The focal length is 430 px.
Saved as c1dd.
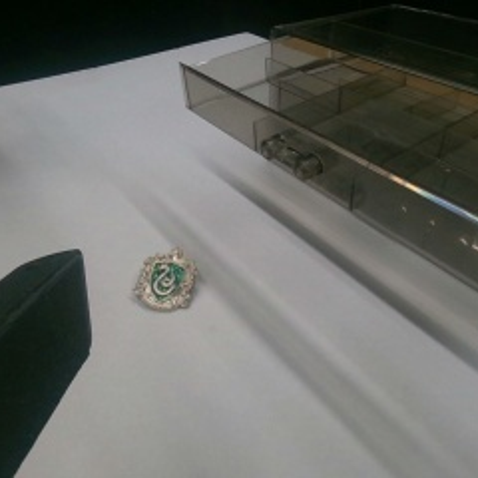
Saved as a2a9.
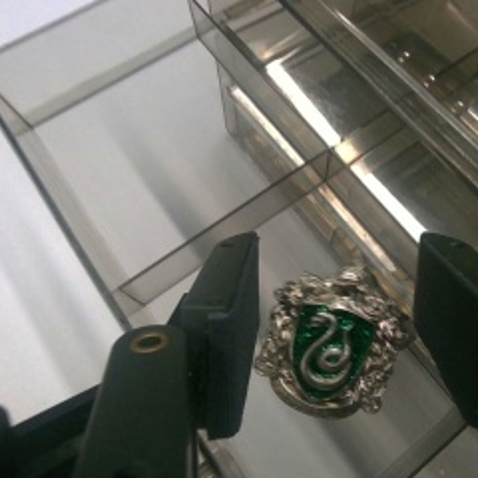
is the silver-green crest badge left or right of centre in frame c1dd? Left
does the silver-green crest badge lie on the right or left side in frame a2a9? Right
